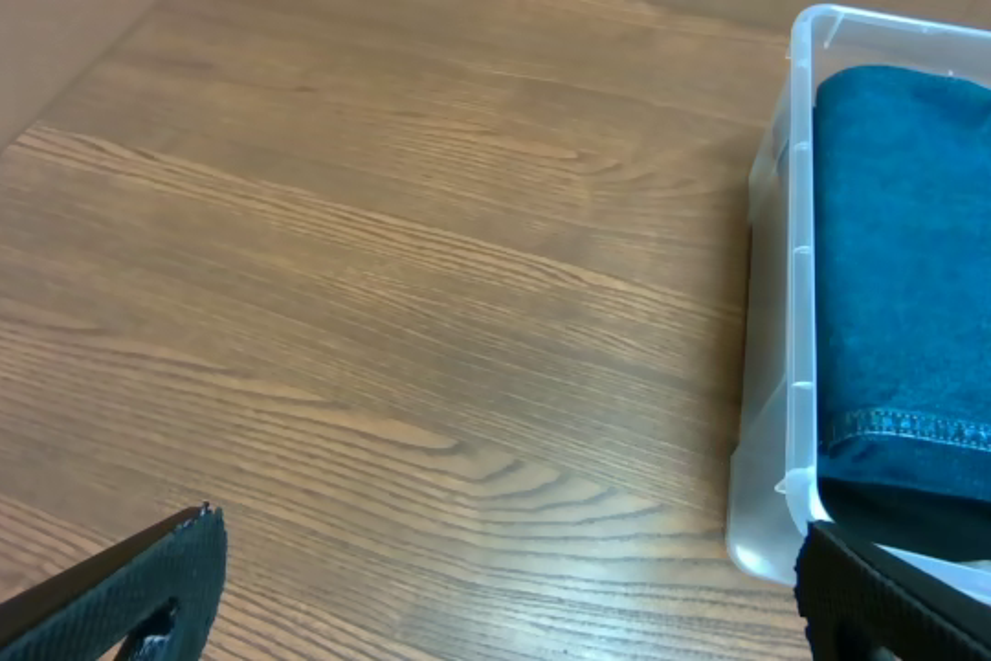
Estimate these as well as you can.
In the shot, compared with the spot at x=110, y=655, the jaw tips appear higher.
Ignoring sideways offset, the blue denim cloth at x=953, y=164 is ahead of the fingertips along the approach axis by 29.6 centimetres.
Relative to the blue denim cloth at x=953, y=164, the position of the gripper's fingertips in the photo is lower.
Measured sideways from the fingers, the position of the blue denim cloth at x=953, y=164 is 26.9 centimetres to the right.
